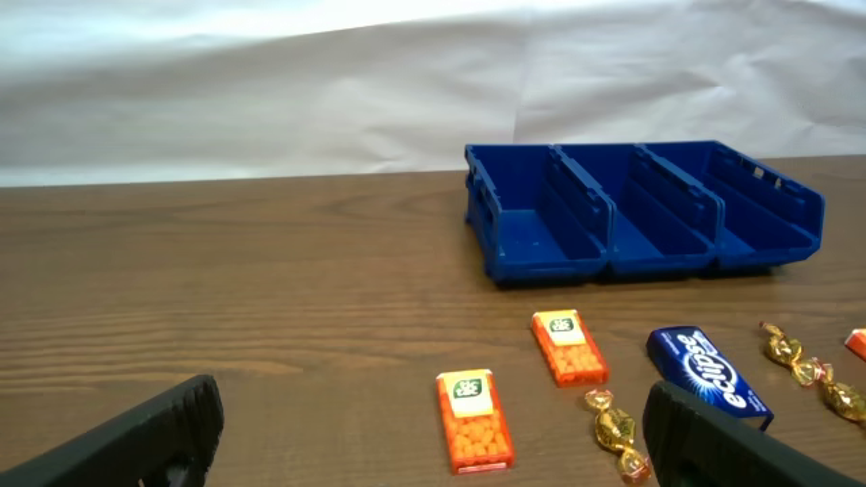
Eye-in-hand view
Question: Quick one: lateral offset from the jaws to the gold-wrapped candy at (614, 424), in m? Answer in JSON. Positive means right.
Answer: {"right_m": 0.110}

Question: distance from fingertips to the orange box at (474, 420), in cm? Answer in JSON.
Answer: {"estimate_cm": 19.2}

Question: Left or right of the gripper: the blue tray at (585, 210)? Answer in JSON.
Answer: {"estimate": "right"}

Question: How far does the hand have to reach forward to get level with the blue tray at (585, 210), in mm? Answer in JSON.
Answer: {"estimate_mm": 311}

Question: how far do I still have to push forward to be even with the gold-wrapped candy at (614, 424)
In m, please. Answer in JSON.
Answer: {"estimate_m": 0.128}

